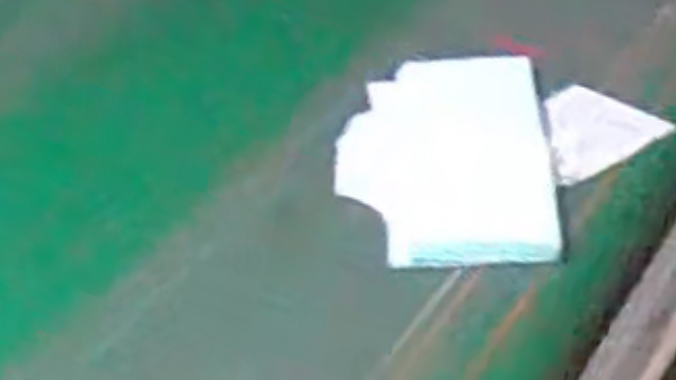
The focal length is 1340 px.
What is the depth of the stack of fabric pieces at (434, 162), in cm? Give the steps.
Endpoints: (332, 170), (555, 170)
Actual size ≈ 20.3 cm
Size in pixels = 555 - 332 = 223 px
Depth = focal length * actual size / size in pixels = 1340 * 20.3 / 223 = 122.0 cm
